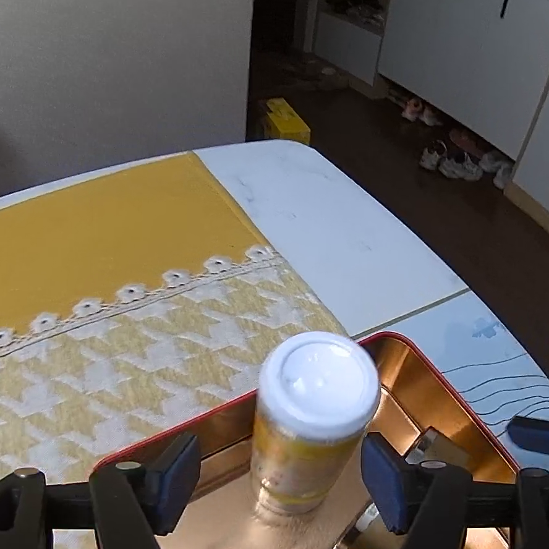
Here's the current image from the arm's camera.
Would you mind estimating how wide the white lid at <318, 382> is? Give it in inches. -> approximately 1.7 inches
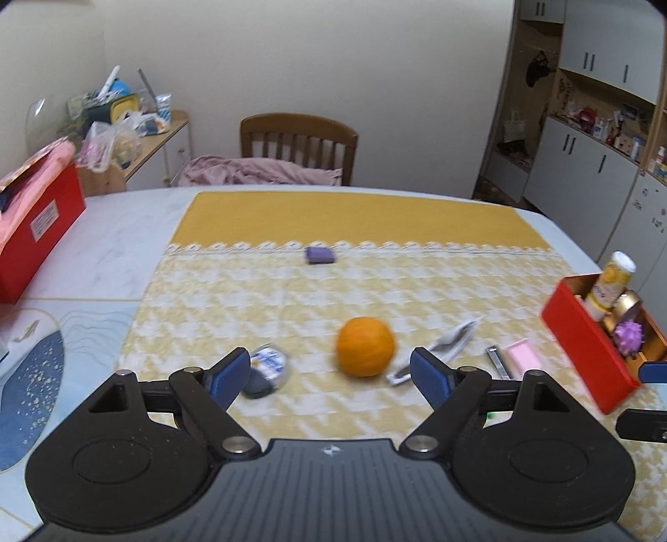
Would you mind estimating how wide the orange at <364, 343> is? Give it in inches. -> approximately 2.0 inches
